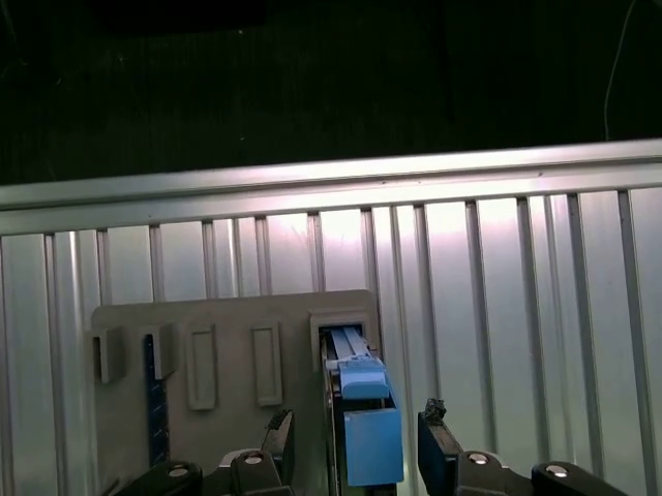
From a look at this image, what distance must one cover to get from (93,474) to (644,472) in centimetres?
40.8

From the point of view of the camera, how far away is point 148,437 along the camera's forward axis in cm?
28.9

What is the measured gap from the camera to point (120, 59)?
3.664ft

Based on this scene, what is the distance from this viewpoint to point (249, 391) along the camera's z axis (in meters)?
0.29

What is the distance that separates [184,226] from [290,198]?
0.08 metres

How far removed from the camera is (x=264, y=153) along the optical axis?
1.11 m

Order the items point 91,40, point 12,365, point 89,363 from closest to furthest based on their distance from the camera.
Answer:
1. point 89,363
2. point 12,365
3. point 91,40

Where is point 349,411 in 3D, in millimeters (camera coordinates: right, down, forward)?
(7, 59, 150)

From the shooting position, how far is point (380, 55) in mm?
1131

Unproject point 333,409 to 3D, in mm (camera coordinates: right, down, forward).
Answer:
(1, 59, 153)

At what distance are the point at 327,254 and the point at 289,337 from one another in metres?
0.07

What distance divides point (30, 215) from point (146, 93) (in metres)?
0.95

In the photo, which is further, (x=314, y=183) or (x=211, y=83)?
(x=211, y=83)

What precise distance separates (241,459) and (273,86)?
1.15 metres

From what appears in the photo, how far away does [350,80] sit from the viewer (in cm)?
112.6

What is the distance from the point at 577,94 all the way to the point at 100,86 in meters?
1.33

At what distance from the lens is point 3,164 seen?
1.11 metres

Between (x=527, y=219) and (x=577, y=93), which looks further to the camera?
(x=577, y=93)

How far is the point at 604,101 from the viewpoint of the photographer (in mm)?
1147

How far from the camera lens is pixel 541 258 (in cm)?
30.8

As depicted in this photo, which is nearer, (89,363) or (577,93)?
(89,363)

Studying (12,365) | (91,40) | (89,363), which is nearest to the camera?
(89,363)

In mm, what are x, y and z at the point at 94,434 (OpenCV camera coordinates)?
(-173, 133, 296)
